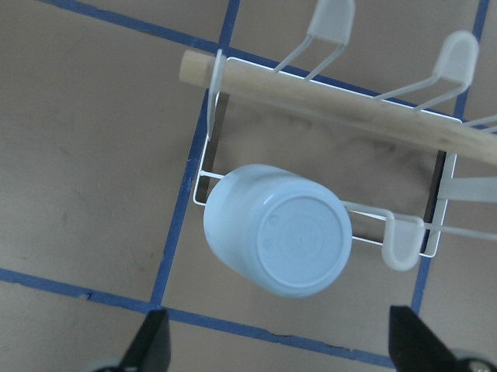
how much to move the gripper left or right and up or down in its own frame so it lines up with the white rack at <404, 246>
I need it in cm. right by 6.5 cm / up by 2.5 cm
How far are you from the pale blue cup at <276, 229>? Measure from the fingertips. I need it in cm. roughly 3.8 cm
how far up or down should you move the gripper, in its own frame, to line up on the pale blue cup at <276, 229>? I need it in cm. up by 3.6 cm
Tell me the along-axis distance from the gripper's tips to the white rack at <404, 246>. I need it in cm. roughly 2.3 cm
